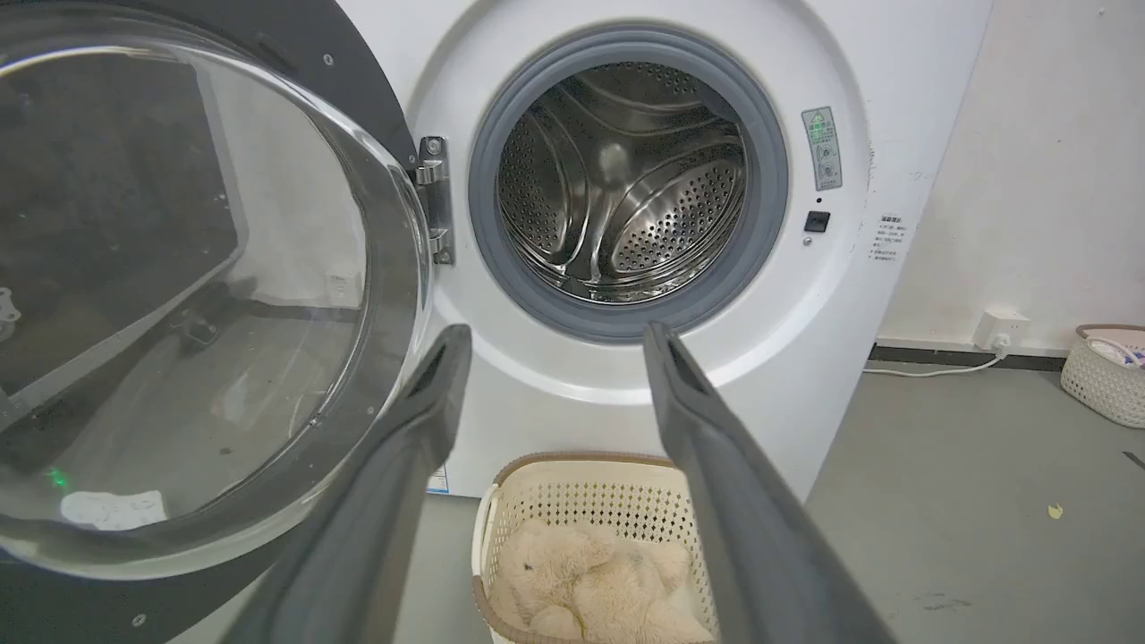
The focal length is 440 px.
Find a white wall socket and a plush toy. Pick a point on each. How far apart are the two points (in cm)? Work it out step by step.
White wall socket: at (999, 320), depth ≈ 100.7 cm
Plush toy: at (586, 582), depth ≈ 48.0 cm
Difference across the image ≈ 104.7 cm
Depth difference = 100.7 - 48.0 = 52.7 cm
Distance = sqrt(difference across the image^2 + depth difference^2) = sqrt(104.7^2 + 52.7^2) = 117.2 cm
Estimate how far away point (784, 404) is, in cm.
54.2
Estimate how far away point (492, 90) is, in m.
0.432
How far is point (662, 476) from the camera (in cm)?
58.9
